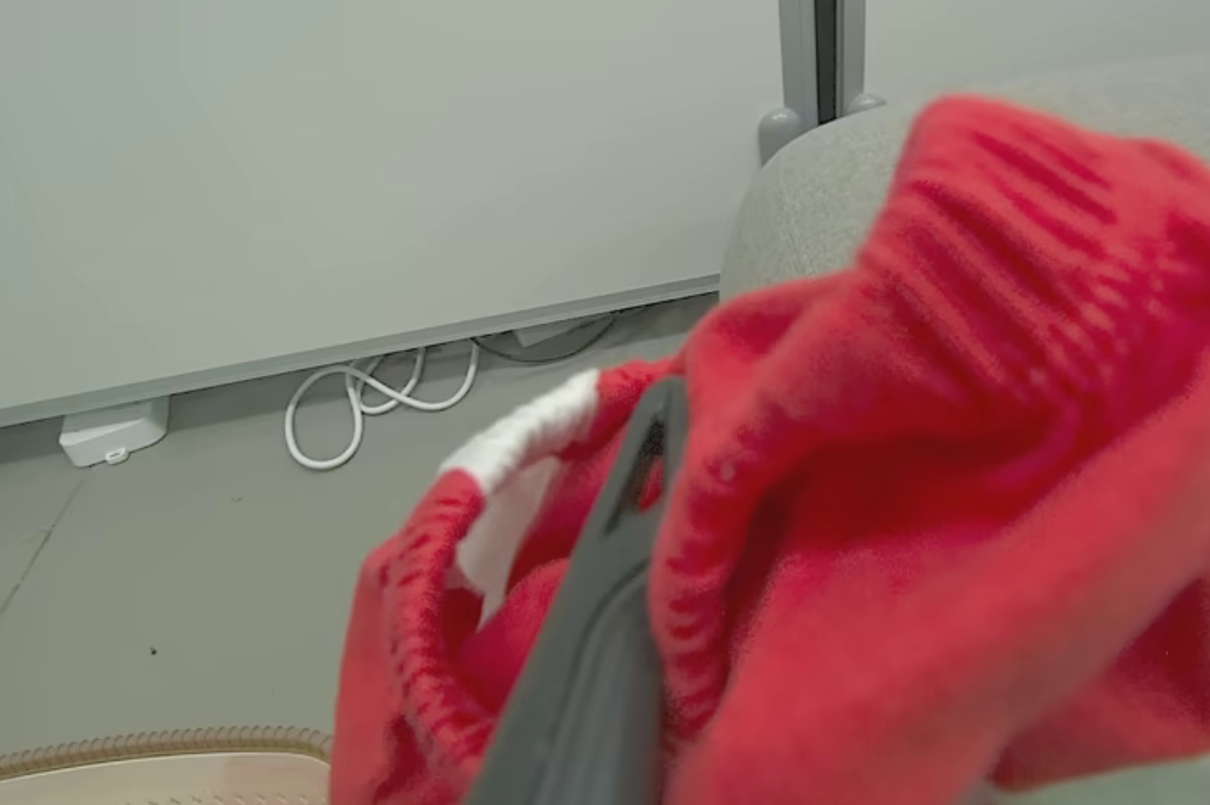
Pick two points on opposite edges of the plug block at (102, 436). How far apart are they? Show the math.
Actual size: about 10.1 cm
Endpoints: (61, 445), (167, 424)
Size in pixels = sqrt((167 - 61)^2 + (445 - 424)^2) = 108 px
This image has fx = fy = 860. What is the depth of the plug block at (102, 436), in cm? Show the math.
Depth = focal length * actual size / size in pixels = 860 * 10.1 / 108 = 80.4 cm
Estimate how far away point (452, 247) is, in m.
0.784
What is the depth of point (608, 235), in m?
0.804
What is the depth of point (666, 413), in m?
0.091
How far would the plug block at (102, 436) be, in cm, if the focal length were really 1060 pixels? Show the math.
Depth = focal length * actual size / size in pixels = 1060 * 10.1 / 108 = 99.1 cm
